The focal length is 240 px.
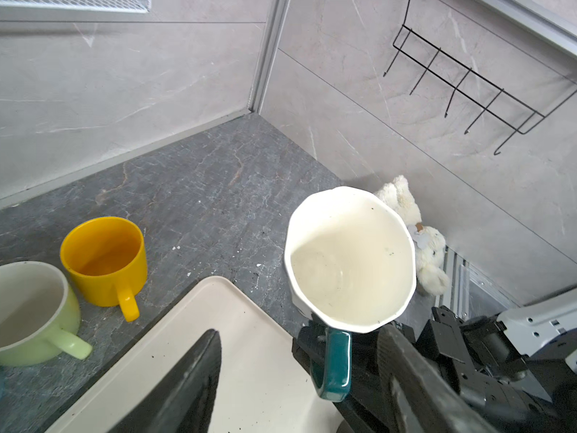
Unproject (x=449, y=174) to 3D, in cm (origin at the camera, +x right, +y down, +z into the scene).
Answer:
(42.5, -10.4, 61.3)

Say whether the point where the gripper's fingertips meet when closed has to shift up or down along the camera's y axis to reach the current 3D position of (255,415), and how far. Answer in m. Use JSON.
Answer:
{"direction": "down", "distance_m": 0.205}

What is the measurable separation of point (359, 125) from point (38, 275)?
27.36 inches

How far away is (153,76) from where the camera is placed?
48.7 cm

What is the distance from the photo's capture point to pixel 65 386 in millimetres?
308

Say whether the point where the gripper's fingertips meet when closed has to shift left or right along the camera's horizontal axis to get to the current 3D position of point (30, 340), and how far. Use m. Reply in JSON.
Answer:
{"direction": "left", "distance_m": 0.244}

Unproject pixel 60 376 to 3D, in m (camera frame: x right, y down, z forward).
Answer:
(-0.269, 0.177, 0.312)

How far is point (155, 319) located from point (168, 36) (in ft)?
1.551

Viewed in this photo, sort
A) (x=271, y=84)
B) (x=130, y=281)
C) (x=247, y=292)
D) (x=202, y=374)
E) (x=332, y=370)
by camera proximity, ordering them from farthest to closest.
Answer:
1. (x=271, y=84)
2. (x=247, y=292)
3. (x=130, y=281)
4. (x=332, y=370)
5. (x=202, y=374)

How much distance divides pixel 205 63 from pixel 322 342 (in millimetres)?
615

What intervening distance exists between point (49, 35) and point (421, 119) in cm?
70.7

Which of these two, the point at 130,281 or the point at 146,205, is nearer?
the point at 130,281

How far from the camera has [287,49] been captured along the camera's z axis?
0.681m

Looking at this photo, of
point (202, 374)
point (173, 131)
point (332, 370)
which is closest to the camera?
point (202, 374)

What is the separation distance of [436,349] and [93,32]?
0.557 metres

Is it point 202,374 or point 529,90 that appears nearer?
point 202,374

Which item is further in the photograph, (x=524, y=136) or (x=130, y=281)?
(x=524, y=136)

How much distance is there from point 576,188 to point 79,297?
0.940 meters

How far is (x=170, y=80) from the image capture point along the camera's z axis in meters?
0.522

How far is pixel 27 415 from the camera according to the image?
0.944 ft

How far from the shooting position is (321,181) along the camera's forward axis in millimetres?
692

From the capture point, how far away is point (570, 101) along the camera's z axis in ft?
1.416

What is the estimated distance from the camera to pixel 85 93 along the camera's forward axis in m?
0.414

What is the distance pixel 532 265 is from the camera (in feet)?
1.996

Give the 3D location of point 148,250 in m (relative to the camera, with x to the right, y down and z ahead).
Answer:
(-0.236, 0.052, 0.428)

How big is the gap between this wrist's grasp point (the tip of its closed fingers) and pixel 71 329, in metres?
0.326

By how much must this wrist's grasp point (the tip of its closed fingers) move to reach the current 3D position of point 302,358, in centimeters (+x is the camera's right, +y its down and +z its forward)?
(0.7, 5.0, 8.6)
